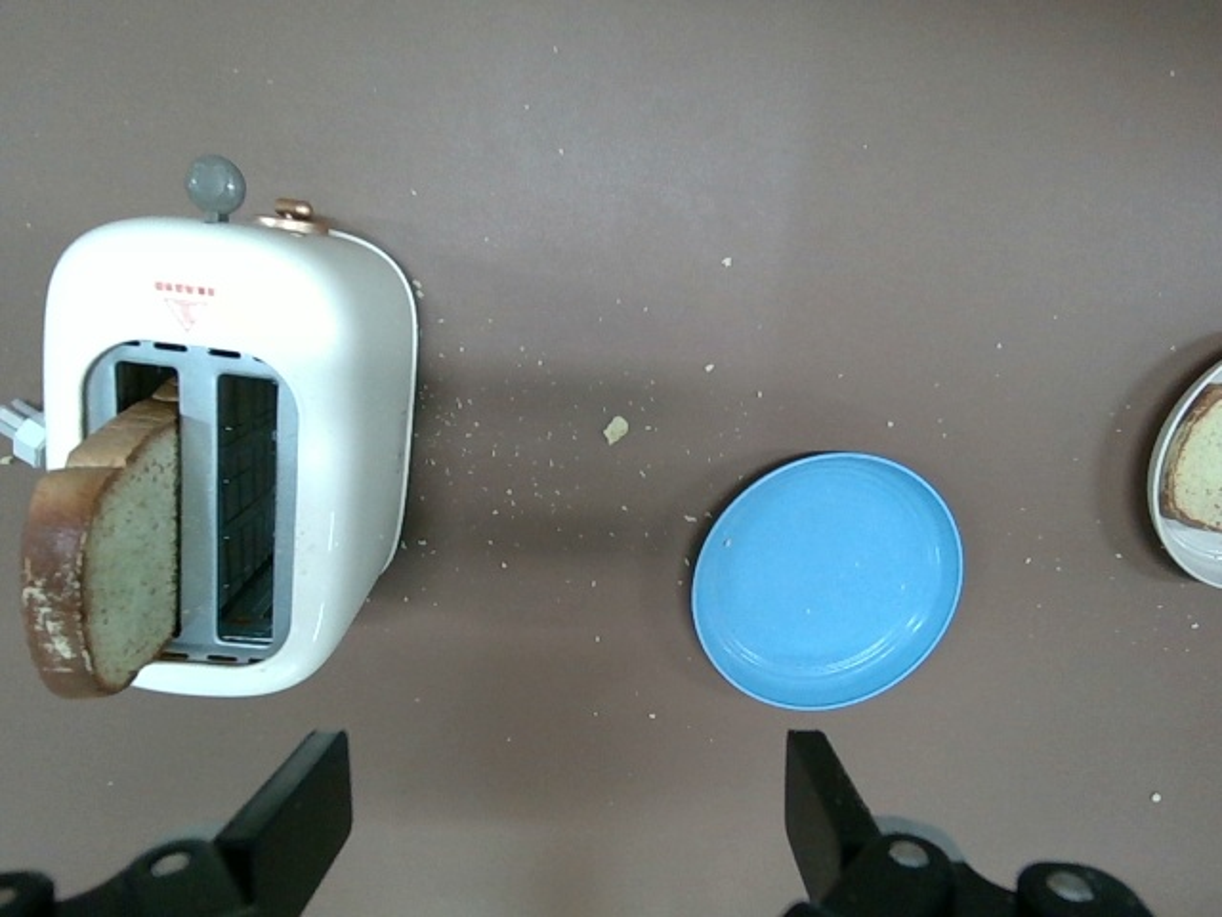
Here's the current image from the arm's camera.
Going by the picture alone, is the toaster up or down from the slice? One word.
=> up
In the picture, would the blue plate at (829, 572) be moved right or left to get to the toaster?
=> left
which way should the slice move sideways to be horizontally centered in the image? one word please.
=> right
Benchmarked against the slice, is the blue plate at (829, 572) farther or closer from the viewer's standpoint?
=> farther
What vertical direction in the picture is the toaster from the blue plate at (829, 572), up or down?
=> up
